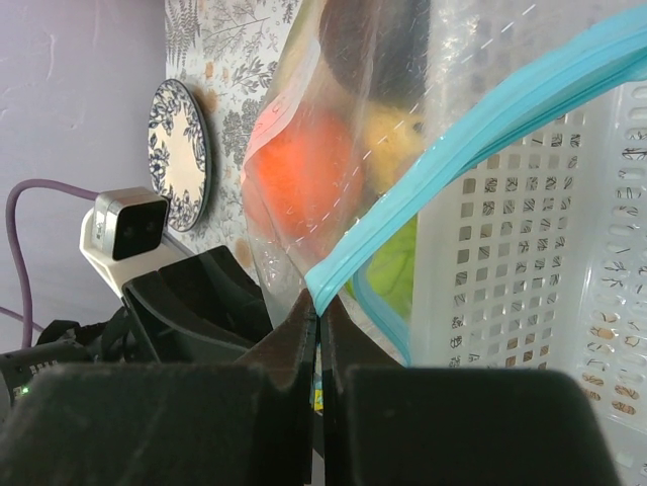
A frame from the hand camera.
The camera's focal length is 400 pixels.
Of the surface at [184, 178] and the surface at [108, 243], the more distant from the viewpoint is the surface at [184, 178].
Comparing the surface at [130, 320] with the surface at [264, 377], the object at greater depth is the surface at [130, 320].
Of the surface at [4, 355] and the surface at [549, 225], the lower depth value goes to the surface at [549, 225].
Relative to the camera, the surface at [187, 115] sits at a depth of 555 mm.
The actual distance between the surface at [4, 355] and the surface at [130, 320] is close to 85 mm.
